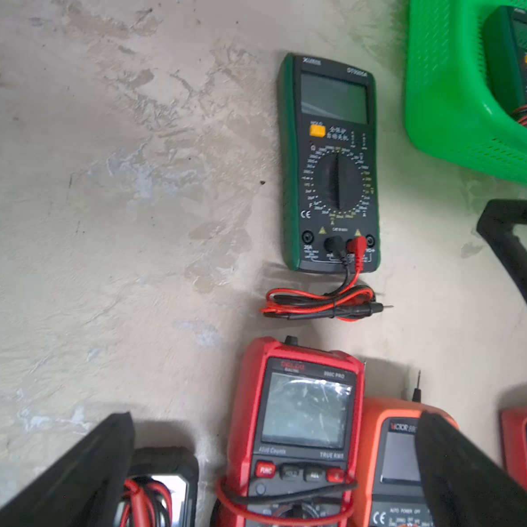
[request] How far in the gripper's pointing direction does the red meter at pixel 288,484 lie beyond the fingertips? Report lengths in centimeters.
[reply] 3.8 centimeters.
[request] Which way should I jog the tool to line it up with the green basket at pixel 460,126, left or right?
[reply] Right.
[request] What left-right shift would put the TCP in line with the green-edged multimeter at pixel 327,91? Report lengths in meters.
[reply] Right 0.043 meters.
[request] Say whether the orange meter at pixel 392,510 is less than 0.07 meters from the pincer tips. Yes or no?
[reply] No.
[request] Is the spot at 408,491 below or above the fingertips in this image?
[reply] Below.
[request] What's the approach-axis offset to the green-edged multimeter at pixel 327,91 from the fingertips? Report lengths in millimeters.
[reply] 219 millimeters.
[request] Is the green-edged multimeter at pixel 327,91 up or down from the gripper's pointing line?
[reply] Up.
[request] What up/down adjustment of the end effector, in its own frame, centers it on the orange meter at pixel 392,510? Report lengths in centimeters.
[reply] Down 14.5 centimeters.
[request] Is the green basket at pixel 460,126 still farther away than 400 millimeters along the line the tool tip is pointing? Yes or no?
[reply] No.
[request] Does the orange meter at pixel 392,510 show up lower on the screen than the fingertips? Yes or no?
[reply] Yes.
